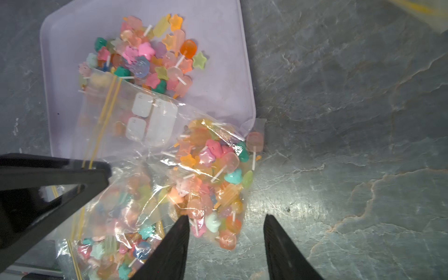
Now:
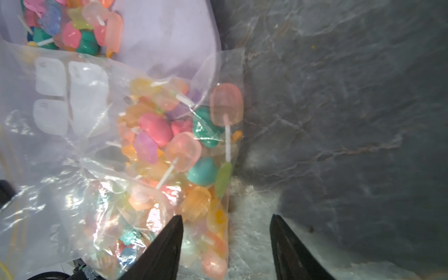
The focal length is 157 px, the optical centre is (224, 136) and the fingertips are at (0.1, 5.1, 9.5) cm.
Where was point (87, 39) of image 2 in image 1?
[161, 84]
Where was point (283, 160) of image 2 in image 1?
[278, 172]
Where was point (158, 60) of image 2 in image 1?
[213, 109]
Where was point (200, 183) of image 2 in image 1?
[232, 182]
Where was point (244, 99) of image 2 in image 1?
[263, 140]
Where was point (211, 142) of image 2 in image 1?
[244, 159]
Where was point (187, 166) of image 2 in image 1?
[232, 169]
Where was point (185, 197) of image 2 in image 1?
[222, 190]
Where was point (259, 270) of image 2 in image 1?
[257, 241]
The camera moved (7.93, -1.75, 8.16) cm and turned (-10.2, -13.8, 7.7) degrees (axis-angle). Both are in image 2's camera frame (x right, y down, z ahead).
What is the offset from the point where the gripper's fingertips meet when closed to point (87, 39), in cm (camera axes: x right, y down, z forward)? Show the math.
Same point in image 1: (161, 84)
Lens distortion: small
With the camera's turn undone = (161, 84) rotated by (10.2, 13.8, -7.7) degrees = (191, 62)
Parallax in x = 191 - 87 = 104 px
Pixels from centre = 191 - 224 = -33 px
Depth = (focal length * move right - pixels from centre * move ahead) / parallax = (157 * 7.93 - (-33) * 8.16) / 104 = (1245.01 - (-269.28)) / 104 = 1514.29 / 104 = 14.6 cm
Right of the camera ≈ -12.8 cm
Down from the camera ≈ -8.5 cm
Offset = (right, down, depth) - fingertips = (-12.8, -8.5, 14.6) - (0.1, 5.1, 9.5) = (-12.9, -13.6, 5.1) cm
Between the fingers? no
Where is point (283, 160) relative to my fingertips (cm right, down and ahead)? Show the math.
Same point in image 1: (278, 172)
Lens distortion: small
With the camera's turn undone = (278, 172) rotated by (10.2, 13.8, -7.7) degrees = (326, 135)
Parallax in x = 326 - 283 = 43 px
Pixels from centre = 326 - 224 = 102 px
Depth = (focal length * move right - pixels from centre * move ahead) / parallax = (157 * 7.93 - 102 * 8.16) / 43 = (1245.01 - 832.32) / 43 = 412.69 / 43 = 9.6 cm
Right of the camera = (x - centre x) * depth / focal length = (283 - 224) * 9.6 / 157 = 3.6 cm
Down from the camera = (y - centre y) * depth / focal length = (160 - 136) * 9.6 / 157 = 1.5 cm
Offset = (right, down, depth) - fingertips = (3.6, 1.5, 9.6) - (0.1, 5.1, 9.5) = (3.5, -3.6, 0.1) cm
Between the fingers? no
